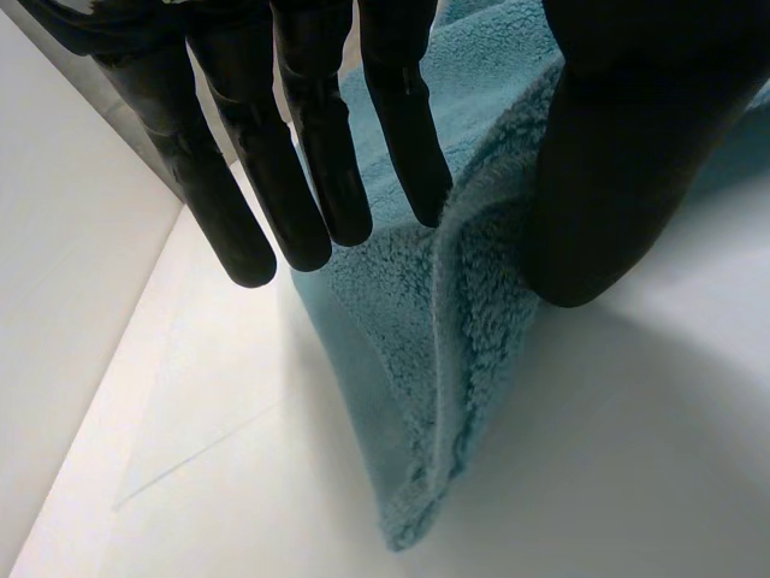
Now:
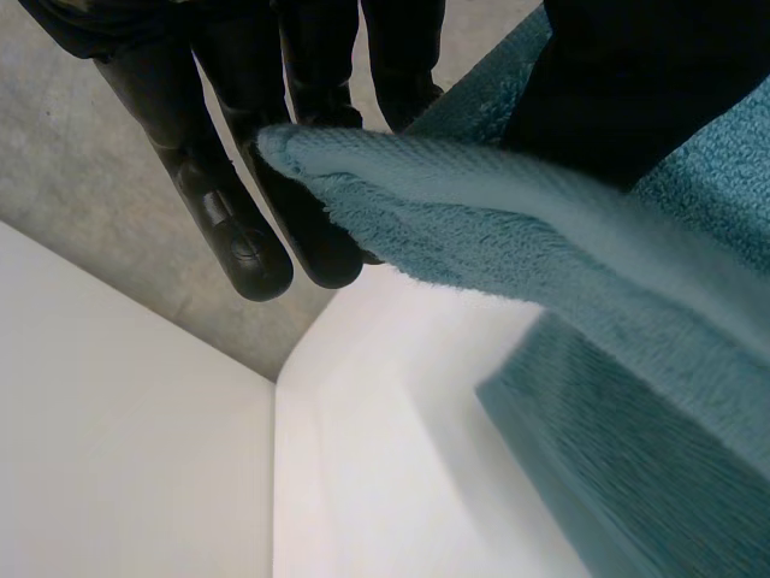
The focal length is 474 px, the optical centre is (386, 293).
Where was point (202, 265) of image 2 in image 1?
[126, 109]
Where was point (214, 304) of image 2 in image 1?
[132, 151]
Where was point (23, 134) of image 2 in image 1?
out of view
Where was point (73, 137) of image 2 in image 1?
out of view
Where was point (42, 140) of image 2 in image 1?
out of view
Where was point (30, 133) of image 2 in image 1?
out of view
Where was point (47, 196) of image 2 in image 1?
out of view
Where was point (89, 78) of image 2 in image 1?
out of view
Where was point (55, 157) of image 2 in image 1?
out of view
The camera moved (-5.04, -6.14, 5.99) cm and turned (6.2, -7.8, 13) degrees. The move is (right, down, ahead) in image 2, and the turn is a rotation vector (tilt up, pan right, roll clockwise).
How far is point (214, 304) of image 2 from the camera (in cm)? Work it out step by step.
Same point in image 1: (132, 151)
Lens distortion: small
Without the rotation = (132, 151) rotated by (-6.2, 7.8, -13) degrees = (196, 260)
Shift in y = 260 − 304 = -44 px
Pixels from centre = 260 − 293 = -33 px
Depth = (focal length × move down − pixels from centre × move ahead) / shift = (474 × (-6.14) − (-33) × 5.99) / (-44) = (-2910.36 − (-197.67)) / (-44) = -2712.69 / (-44) = 61.7 cm
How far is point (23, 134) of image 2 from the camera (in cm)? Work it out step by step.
Same point in image 1: out of view, so can't triangulate
Depth ≈ 51.0 cm
